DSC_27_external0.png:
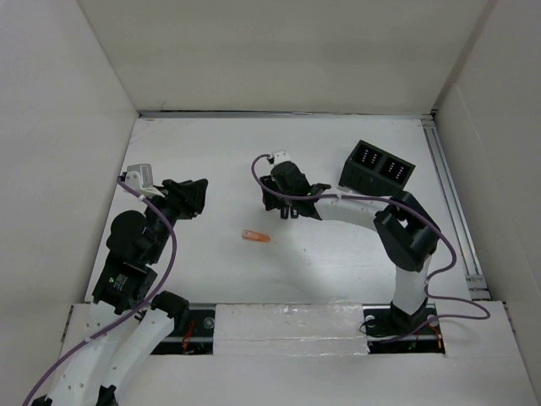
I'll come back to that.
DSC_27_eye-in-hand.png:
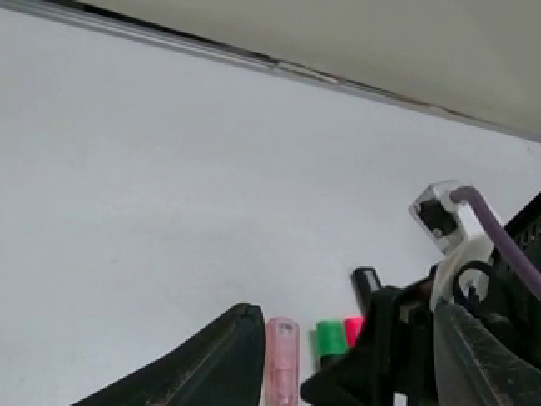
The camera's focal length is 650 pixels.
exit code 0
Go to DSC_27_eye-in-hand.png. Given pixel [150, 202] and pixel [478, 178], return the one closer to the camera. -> pixel [150, 202]
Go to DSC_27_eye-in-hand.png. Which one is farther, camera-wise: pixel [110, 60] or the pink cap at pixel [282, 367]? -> pixel [110, 60]
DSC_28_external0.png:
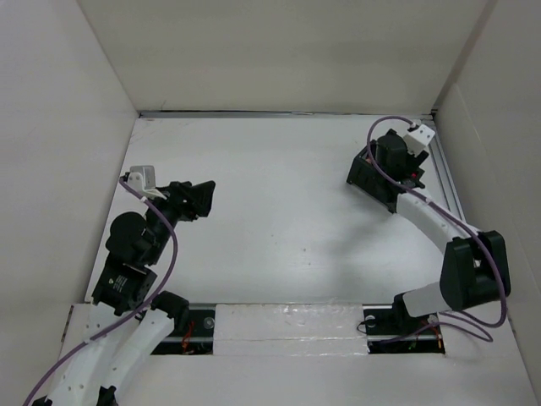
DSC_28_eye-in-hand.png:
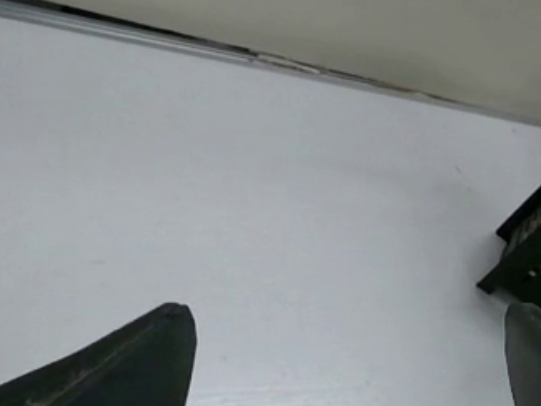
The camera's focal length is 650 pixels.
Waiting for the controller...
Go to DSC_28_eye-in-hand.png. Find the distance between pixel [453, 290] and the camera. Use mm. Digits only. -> 651
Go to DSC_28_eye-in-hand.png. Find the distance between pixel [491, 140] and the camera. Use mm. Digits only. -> 869
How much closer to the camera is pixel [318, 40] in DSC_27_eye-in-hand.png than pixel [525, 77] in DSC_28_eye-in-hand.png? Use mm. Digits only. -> 133
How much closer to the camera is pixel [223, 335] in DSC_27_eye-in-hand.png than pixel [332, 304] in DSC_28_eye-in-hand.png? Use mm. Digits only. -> 461
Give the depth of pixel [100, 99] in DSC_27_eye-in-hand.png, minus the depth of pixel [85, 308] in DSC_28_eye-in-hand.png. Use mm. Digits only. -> 138
